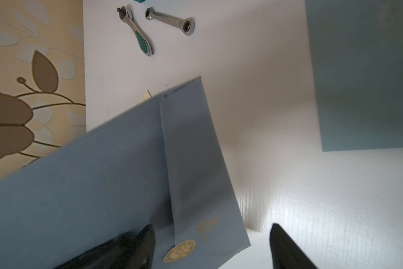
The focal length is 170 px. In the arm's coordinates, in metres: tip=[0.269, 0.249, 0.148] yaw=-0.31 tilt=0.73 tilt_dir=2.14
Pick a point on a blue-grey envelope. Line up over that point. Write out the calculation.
Blue-grey envelope: at (71, 187)
Going straight down, the gripper lands at: (273, 181)
Error right in the picture ≈ -0.031 m
Error up in the picture ≈ 0.033 m, ignoring height (the point only appears below the landing spot because of the viewpoint)
Picture right, in the arm's axes = (cos(yaw), sin(yaw)) = (cos(-0.31), sin(-0.31)) = (0.952, -0.305)
Picture up, in the arm's axes = (-sin(yaw), cos(yaw)) = (0.305, 0.952)
Move = error right × picture right + error up × picture up = -0.031 × (0.952, -0.305) + 0.033 × (0.305, 0.952) = (-0.019, 0.041) m
New position = tip + move = (0.269, 0.249) + (-0.019, 0.041) = (0.250, 0.290) m
Length of the move = √((-0.019)² + 0.041²) = 0.045 m
Lined up before the move (within 0.02 m)? 0.045 ≥ 0.02, so no
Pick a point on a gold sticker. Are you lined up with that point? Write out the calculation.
Gold sticker: at (179, 251)
Going straight down, the gripper lands at: (273, 181)
Error right in the picture ≈ -0.043 m
Error up in the picture ≈ -0.035 m
Picture right, in the arm's axes = (cos(yaw), sin(yaw)) = (cos(-0.31), sin(-0.31)) = (0.952, -0.305)
Picture up, in the arm's axes = (-sin(yaw), cos(yaw)) = (0.305, 0.952)
Move = error right × picture right + error up × picture up = -0.043 × (0.952, -0.305) + (-0.035) × (0.305, 0.952) = (-0.052, -0.020) m
New position = tip + move = (0.269, 0.249) + (-0.052, -0.020) = (0.217, 0.229) m
Length of the move = √((-0.052)² + (-0.020)²) = 0.056 m
Lined up (within 0.02 m)? 0.056 ≥ 0.02, so no
